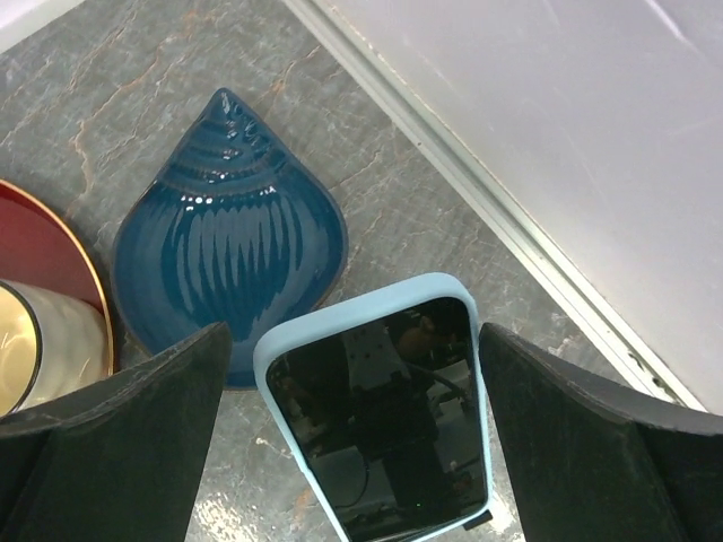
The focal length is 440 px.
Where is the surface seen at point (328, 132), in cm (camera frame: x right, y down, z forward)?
(-2.5, -11.2, 35.5)

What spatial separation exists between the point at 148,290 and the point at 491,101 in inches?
10.85

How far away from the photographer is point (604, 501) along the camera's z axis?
0.074m

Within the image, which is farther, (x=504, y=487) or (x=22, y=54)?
(x=22, y=54)

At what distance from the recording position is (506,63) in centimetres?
27.8

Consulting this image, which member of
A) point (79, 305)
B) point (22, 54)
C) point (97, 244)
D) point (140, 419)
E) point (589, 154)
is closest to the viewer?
point (140, 419)

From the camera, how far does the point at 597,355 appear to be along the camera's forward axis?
0.327m

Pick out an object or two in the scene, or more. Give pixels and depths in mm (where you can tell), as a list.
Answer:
- light-blue-cased phone (379, 429)
- shell dish (232, 226): 319 mm

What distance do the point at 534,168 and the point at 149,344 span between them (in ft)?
0.979

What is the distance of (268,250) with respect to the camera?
0.316m

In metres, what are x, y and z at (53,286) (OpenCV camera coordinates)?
(-0.224, 0.010, 0.320)

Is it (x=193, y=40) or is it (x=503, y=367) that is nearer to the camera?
(x=503, y=367)

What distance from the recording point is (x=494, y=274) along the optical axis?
336 millimetres

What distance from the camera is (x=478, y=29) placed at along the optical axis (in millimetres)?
279

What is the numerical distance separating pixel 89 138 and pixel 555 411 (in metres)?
0.388

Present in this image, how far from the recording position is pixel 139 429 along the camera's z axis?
0.290 feet

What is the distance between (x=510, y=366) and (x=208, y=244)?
0.252 m

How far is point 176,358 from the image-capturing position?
4.32 inches
